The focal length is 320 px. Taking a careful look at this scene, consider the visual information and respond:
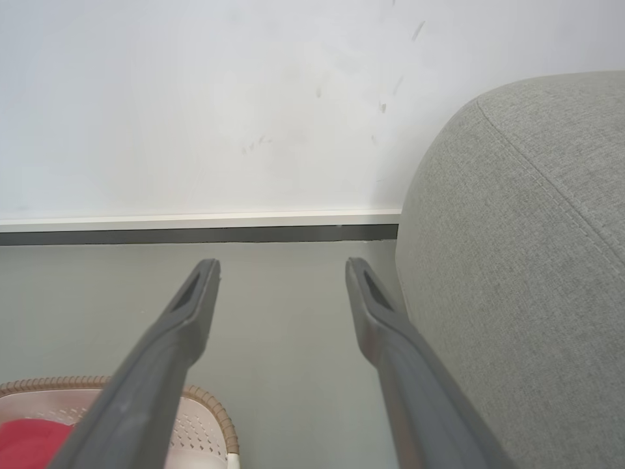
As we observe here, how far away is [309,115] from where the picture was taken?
0.464 meters

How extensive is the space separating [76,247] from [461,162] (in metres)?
0.730

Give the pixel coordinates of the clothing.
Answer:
(27, 443)

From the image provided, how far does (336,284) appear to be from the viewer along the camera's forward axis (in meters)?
0.537

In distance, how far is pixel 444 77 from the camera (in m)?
0.427

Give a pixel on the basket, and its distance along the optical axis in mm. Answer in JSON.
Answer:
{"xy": [72, 383], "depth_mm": 281}

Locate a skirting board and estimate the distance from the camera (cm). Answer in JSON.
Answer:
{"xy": [137, 224], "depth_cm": 58.7}

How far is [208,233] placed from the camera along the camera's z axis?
2.007ft

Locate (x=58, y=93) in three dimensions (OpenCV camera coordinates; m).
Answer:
(-0.374, -0.209, 0.443)

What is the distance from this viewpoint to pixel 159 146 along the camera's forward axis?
19.59 inches

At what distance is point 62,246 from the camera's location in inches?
25.11

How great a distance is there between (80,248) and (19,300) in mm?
147

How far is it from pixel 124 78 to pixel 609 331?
557 millimetres

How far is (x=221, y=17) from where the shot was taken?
1.272ft

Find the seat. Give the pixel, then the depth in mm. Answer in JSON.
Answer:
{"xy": [560, 260], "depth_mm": 177}

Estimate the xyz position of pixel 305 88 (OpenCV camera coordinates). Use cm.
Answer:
(-1.0, -19.7, 44.0)

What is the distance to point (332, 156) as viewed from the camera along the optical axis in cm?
50.2

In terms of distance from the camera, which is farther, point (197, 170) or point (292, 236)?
point (292, 236)

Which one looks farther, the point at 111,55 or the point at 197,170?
the point at 197,170

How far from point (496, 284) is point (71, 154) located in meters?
0.625

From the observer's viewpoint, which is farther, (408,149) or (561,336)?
(408,149)
